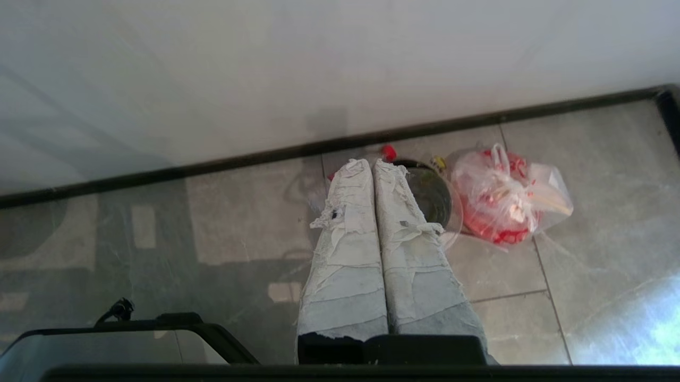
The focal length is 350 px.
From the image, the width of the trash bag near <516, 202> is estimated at 18.9 centimetres.
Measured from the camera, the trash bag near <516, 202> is 61.8 centimetres away.
